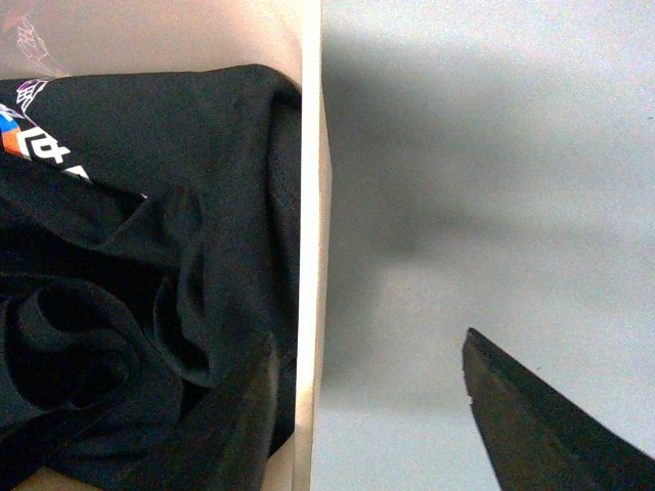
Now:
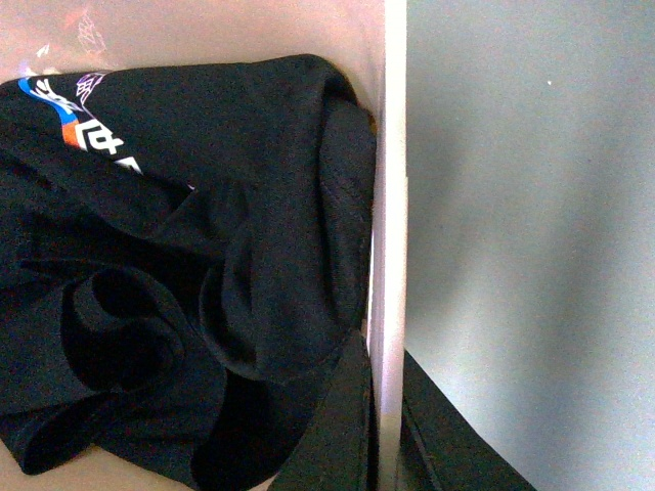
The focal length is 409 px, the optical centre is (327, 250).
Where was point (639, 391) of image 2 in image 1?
[598, 394]
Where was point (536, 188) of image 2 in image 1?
[510, 160]
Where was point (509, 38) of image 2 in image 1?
out of view
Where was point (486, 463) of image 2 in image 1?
on the gripper
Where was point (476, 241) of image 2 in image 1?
[435, 220]
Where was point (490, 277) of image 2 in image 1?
[449, 263]
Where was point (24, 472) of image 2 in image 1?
out of view
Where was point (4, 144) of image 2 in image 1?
out of view
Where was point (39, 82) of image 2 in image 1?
out of view
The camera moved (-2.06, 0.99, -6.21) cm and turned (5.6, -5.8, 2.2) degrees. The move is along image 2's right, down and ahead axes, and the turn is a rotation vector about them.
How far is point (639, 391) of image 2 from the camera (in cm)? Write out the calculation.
Match in image 1: (598, 394)
Lens distortion: small
With the camera's turn undone = (598, 394) rotated by (-5.6, 5.8, -2.2) degrees = (683, 442)
Shift in y = 442 - 391 = 51 px
Pixels from centre = 442 - 250 = 192 px
Depth = (focal length × move down - pixels from centre × move ahead) / shift = (409 × 0.99 - 192 × (-6.21)) / 51 = (404.91 - (-1192.32)) / 51 = 1597.23 / 51 = 31.3 cm
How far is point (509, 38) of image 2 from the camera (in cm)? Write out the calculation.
Match in image 1: out of view, so can't triangulate
Depth ≈ 33.2 cm
